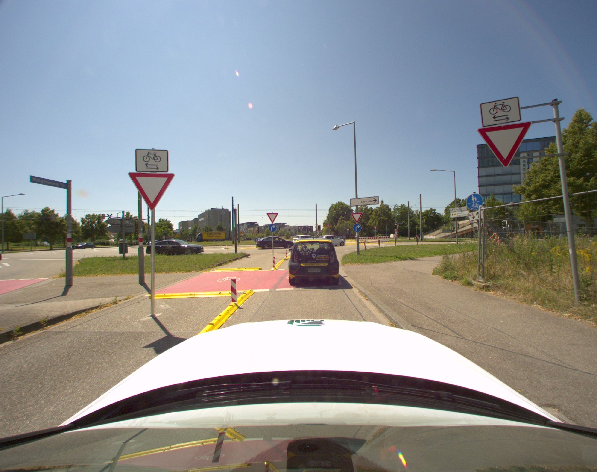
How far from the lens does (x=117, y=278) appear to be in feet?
29.5

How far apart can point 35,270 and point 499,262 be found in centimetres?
2118

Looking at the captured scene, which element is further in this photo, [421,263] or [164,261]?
[164,261]

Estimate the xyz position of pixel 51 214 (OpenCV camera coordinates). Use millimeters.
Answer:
(-54792, -4266, 48749)

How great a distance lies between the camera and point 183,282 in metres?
7.50

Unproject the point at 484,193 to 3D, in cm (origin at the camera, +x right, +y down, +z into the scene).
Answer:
(5654, -1254, 6961)

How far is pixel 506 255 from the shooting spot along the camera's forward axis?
6238mm

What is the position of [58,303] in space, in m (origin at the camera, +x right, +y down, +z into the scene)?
(-5.51, 1.53, 5.05)

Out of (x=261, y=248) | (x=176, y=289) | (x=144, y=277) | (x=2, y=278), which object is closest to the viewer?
(x=176, y=289)

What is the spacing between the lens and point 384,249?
20.0m

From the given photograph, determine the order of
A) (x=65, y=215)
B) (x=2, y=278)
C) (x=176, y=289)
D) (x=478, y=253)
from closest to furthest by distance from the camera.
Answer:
(x=478, y=253)
(x=176, y=289)
(x=2, y=278)
(x=65, y=215)

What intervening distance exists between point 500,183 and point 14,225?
125718mm

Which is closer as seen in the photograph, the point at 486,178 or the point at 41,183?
the point at 41,183

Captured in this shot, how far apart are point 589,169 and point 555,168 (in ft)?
8.31

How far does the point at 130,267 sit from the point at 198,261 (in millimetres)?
3161

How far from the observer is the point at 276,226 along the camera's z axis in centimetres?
1635

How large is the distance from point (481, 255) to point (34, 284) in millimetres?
15367

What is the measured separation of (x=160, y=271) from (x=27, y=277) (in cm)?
588

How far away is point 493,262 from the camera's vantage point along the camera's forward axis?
6042mm

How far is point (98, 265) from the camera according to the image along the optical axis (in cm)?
1190

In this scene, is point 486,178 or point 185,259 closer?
point 185,259

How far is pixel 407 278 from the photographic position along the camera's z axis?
284 inches

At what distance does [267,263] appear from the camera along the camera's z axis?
41.9 ft
